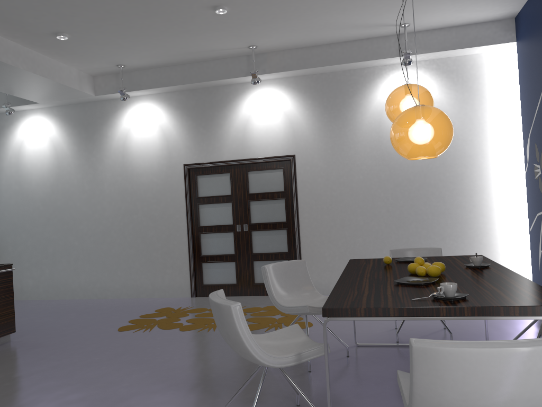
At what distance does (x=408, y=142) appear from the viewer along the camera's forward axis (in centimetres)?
265

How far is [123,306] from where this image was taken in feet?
22.4

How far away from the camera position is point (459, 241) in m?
6.35

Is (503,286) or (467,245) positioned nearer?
(503,286)

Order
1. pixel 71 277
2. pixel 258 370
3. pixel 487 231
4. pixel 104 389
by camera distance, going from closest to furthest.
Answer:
pixel 258 370 < pixel 104 389 < pixel 487 231 < pixel 71 277

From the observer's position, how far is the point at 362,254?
665 cm

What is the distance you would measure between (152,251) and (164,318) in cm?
175

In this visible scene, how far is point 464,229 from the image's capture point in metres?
6.34

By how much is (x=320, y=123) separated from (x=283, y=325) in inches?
120

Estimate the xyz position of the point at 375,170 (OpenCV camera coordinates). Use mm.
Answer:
(1464, -466, 6609)

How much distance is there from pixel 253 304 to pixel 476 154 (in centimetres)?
363

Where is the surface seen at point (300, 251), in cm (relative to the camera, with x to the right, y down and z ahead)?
(43, 71, 685)

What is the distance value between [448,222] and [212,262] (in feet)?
11.4

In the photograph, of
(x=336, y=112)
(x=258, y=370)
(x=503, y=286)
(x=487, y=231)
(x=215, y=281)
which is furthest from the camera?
(x=215, y=281)

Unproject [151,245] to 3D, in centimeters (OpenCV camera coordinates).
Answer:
(-188, 66, 740)

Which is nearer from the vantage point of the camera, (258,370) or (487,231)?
(258,370)

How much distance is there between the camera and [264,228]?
7.00m

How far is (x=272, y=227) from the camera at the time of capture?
6.97 metres

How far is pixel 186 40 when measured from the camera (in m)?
6.00

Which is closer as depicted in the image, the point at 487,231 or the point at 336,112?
the point at 487,231

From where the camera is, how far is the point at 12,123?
800 cm

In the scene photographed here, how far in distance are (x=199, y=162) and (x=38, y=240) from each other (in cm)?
315

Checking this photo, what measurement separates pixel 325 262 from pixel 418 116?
4353mm
